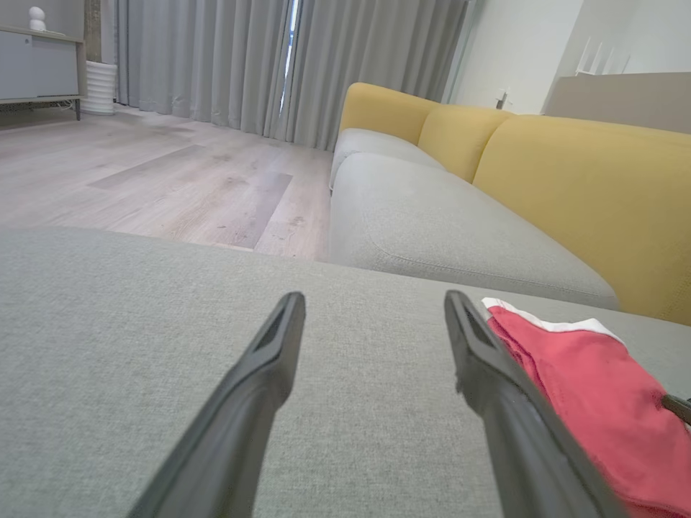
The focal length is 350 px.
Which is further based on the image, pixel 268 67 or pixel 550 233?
pixel 268 67

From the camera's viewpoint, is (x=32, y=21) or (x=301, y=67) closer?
(x=32, y=21)

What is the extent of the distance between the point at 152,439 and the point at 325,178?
7.821ft

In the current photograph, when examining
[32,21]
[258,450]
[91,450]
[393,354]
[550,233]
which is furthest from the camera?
[32,21]

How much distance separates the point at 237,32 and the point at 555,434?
3862 mm

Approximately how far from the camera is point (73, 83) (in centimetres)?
230.9

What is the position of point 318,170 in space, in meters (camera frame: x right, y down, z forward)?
(-0.197, -0.660, 2.677)

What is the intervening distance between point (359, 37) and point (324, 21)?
32.5cm

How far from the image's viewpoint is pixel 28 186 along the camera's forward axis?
133.2 cm

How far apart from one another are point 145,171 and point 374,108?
64.65 inches

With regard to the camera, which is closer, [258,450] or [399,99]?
[258,450]

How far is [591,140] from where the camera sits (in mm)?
936

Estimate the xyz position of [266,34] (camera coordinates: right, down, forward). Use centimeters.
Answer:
(-69.3, -198.9, 321.1)

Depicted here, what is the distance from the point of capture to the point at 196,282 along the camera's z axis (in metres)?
0.323

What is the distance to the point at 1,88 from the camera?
70.61 inches

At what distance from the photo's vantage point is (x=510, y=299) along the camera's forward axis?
43.7 centimetres

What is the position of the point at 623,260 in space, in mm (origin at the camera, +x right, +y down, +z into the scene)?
(615, 3, 725)

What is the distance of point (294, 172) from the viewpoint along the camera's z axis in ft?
7.944

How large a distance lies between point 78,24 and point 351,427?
342.6cm

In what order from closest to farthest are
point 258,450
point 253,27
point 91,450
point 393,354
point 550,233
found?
point 258,450 → point 91,450 → point 393,354 → point 550,233 → point 253,27

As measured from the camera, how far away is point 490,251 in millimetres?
656

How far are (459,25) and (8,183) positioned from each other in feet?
11.492

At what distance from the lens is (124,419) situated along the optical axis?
0.610 feet
